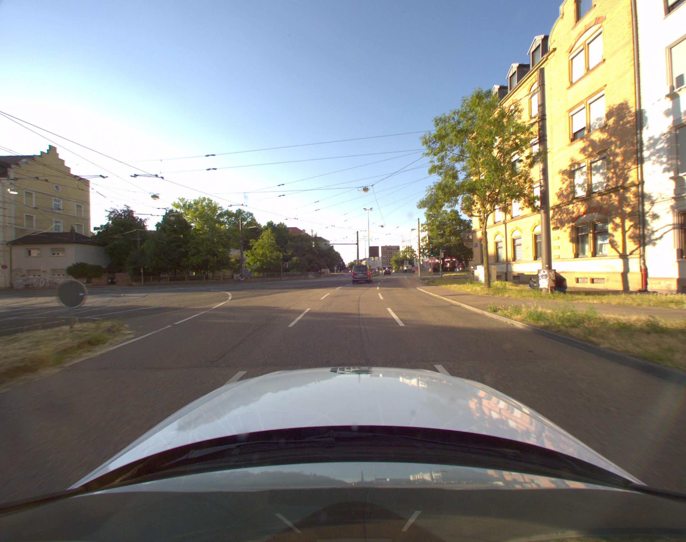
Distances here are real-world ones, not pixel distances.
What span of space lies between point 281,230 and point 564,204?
67.8 metres

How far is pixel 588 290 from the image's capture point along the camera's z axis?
12.1m

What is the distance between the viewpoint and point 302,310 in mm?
9316

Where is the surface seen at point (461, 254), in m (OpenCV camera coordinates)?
(25.48, -3.24, 57.74)

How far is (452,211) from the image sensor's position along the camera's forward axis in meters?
17.5

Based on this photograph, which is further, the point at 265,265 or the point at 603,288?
the point at 265,265

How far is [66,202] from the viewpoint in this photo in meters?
45.0

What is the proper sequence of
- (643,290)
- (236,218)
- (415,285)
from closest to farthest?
(643,290) < (415,285) < (236,218)

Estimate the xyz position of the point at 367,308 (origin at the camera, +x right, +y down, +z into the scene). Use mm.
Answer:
(717, 1424, 9370)

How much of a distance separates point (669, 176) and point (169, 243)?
51.7 m

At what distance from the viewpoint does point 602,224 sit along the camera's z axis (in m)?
14.6

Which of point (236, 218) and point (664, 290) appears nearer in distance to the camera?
point (664, 290)

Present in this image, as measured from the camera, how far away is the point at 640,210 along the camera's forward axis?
1218cm

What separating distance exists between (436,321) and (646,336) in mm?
3930

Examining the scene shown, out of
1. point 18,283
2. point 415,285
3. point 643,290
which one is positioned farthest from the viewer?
point 18,283

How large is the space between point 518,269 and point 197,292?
81.4ft

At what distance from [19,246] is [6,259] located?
102 inches

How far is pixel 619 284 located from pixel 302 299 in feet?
52.8

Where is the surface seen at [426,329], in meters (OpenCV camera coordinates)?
(1.91, 1.44, 6.26)

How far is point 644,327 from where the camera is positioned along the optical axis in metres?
5.38

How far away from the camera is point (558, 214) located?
54.6ft

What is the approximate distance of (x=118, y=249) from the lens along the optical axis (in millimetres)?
39623

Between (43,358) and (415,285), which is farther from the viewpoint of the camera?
(415,285)
